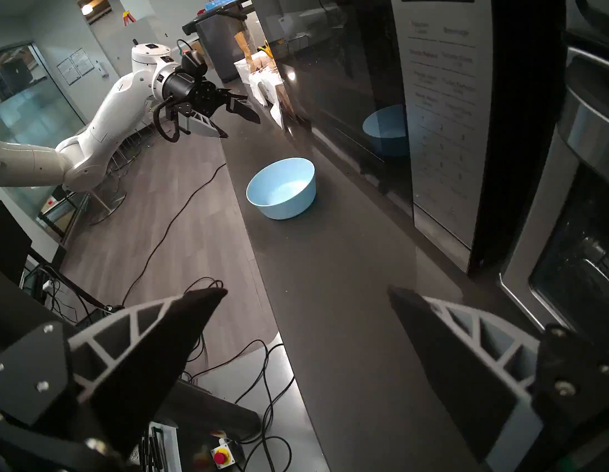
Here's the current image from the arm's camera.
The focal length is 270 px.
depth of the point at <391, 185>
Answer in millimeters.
Around 330 mm

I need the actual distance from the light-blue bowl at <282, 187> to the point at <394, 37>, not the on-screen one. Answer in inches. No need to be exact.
Around 13 in

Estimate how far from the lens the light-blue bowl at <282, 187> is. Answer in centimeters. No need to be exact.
Around 49 cm

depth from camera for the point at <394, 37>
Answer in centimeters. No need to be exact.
Around 18 cm

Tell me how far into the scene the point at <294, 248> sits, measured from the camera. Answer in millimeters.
Around 386 mm

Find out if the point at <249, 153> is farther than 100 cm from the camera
No

